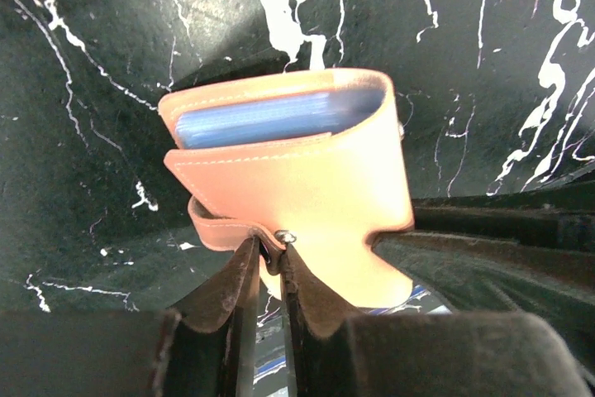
| distance, fingertips to the tan-brown leather bifold card holder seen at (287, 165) (centimetres) | 5.2 |
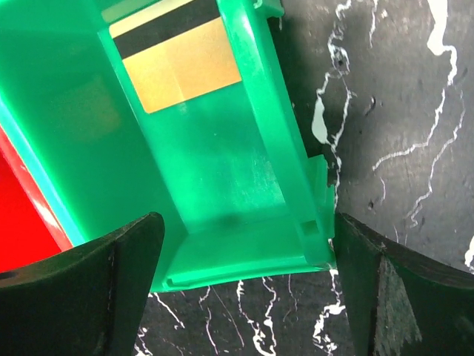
| distance, fingertips to the green bin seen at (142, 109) (centimetres) | 10.5 |
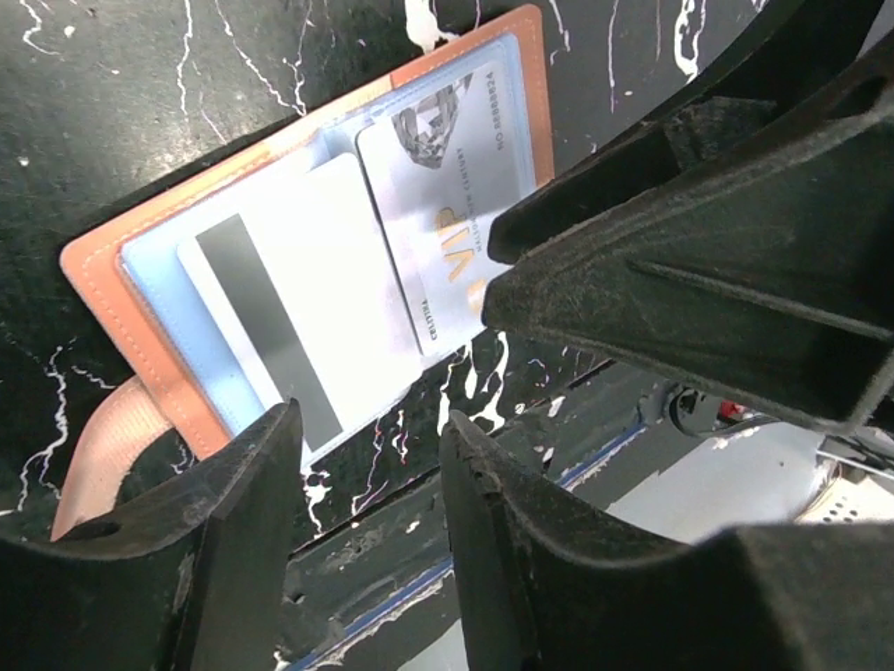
| distance, fingertips to the pale credit card seen at (442, 153) (centimetres) | 8.5 |
